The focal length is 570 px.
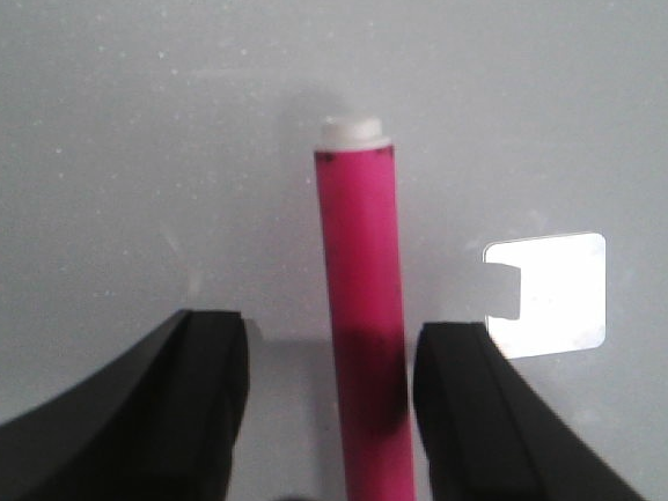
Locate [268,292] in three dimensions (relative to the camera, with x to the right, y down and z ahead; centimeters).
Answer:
(-1.4, 0.9, 12.3)

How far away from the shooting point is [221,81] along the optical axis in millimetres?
112

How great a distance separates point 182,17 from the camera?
0.11 meters

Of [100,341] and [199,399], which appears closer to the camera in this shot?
[199,399]

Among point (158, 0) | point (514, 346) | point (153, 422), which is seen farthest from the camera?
point (514, 346)

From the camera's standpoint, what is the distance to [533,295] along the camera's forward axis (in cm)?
12.7

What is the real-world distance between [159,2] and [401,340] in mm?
81

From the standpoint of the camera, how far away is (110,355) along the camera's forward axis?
124mm

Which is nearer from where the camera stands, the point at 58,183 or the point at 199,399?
the point at 199,399

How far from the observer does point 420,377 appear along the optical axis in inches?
4.38

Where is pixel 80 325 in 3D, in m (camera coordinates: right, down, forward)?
(-0.054, 0.016, 0.122)

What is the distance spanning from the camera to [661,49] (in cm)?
11.6

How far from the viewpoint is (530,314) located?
0.13 meters

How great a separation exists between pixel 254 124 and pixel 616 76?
0.07m

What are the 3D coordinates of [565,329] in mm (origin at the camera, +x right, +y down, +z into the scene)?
(52, 18, 129)

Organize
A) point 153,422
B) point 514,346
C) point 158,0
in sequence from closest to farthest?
point 153,422
point 158,0
point 514,346

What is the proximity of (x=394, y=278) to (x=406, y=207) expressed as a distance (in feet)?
0.06

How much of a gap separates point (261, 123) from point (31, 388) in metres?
0.08

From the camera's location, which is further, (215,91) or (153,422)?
(215,91)

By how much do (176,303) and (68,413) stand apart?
0.154 feet

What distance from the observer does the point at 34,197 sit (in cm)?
11.5

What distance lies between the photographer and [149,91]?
11.2 cm
